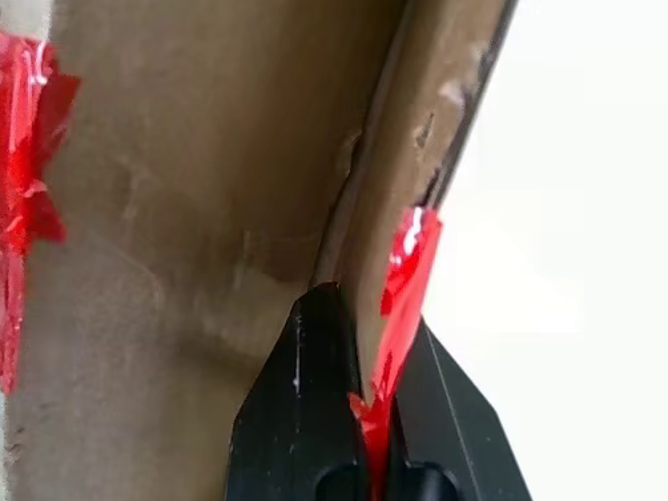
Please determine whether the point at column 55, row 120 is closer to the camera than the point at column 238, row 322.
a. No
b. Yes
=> b
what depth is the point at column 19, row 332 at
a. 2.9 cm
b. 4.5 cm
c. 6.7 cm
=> c
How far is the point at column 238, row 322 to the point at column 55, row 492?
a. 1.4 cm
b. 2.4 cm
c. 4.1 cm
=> c
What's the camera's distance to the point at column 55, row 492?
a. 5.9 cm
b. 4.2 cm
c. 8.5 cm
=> c
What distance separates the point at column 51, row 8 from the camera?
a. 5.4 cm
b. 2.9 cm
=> a
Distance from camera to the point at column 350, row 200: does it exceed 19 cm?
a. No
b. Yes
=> a
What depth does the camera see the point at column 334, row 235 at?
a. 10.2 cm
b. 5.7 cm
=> a
